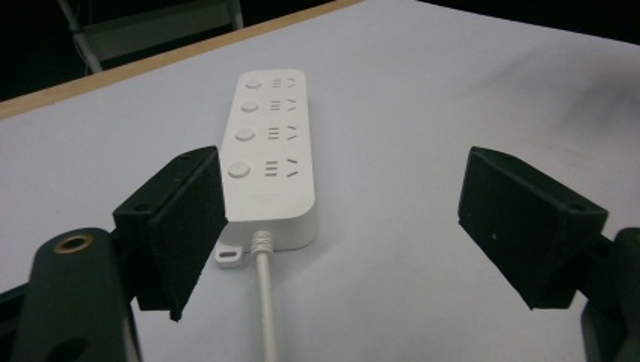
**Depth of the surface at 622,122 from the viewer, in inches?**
12.2 inches

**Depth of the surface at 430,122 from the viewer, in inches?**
12.6 inches

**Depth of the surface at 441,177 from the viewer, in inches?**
10.4 inches

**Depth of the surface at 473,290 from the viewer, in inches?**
7.5 inches

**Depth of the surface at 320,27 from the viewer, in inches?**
21.1 inches

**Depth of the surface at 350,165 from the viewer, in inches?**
10.9 inches

